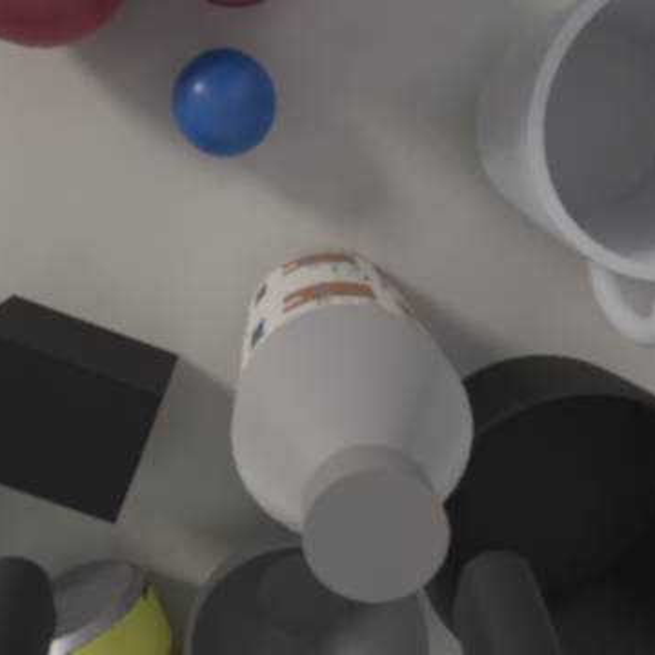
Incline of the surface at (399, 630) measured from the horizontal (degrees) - 57 degrees
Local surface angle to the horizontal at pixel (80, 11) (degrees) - 65 degrees
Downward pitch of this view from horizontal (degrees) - 75 degrees
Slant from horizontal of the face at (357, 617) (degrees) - 36 degrees
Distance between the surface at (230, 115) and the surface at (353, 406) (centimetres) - 13.8 centimetres
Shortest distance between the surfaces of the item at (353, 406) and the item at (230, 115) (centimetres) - 4.5 centimetres
